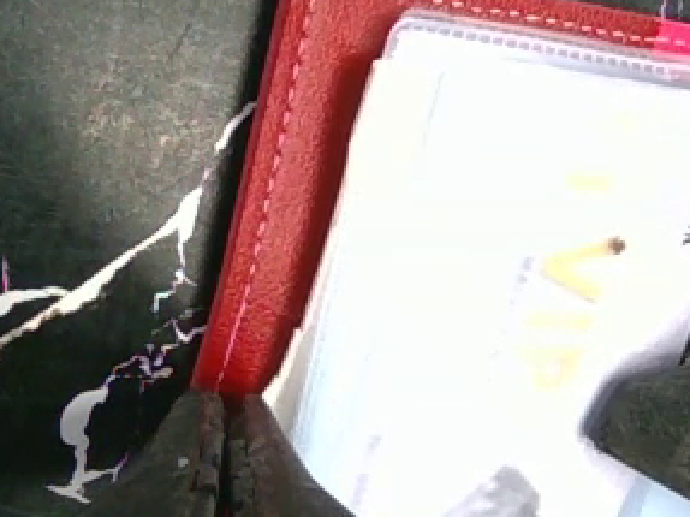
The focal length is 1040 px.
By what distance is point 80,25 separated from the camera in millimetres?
119

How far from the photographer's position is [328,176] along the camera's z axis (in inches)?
5.47

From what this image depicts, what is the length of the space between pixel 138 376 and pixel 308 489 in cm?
4.7

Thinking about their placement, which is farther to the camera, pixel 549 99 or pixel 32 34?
pixel 549 99

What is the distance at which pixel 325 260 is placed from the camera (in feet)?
0.461

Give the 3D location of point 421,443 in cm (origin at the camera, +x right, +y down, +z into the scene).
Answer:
(1.1, 2.8, 15.8)

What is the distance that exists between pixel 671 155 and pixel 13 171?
9.3 cm

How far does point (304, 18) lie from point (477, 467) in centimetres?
7.7

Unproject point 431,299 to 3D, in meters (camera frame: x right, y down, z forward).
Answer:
(0.012, 0.006, 0.148)

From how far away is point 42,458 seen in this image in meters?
0.141

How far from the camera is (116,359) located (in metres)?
0.140

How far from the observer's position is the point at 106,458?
0.480 ft

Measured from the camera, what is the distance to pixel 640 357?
0.170 meters

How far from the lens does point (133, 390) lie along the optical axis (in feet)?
0.471

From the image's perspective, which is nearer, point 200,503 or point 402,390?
point 200,503

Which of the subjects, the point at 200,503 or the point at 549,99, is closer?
the point at 200,503

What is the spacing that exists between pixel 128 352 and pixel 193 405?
1.3 cm

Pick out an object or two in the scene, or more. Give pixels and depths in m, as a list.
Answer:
- pale card [513,277]: 0.152 m
